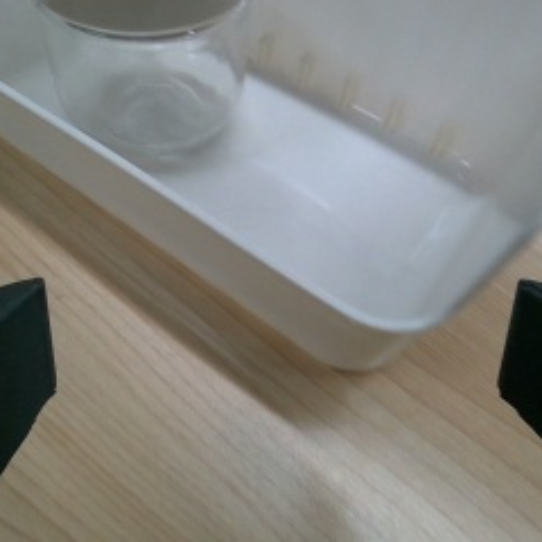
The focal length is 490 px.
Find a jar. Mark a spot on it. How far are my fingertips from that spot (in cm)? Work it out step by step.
Where the fingertips would meet: pixel (270, 308), depth ≈ 11.2 cm
Jar: pixel (143, 77), depth ≈ 17.4 cm
Ahead = object depth - fingertip depth = 17.4 - 11.2 = 6.2 cm
Right of the fingertips ≈ -4.0 cm
Down from the fingertips ≈ -7.8 cm
Distance = sqrt(ahead^2 + right^2 + down^2) = sqrt(6.2^2 + (-4.0)^2 + (-7.8)^2) = 10.7 cm
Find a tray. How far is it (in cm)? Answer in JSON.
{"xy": [339, 324], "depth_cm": 13.4}
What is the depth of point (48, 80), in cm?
23.9
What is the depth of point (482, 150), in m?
0.213
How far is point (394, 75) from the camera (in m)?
0.219
